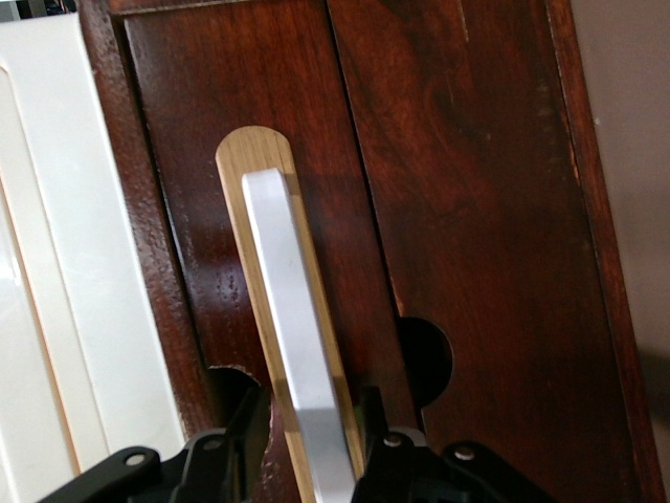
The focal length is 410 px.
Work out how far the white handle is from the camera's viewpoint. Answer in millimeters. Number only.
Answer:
133
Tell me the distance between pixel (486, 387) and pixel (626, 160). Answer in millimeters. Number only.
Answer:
115
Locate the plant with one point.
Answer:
Plant not found
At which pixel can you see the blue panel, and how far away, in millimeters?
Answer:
Blue panel not found
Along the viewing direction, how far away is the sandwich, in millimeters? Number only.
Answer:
Not in this picture
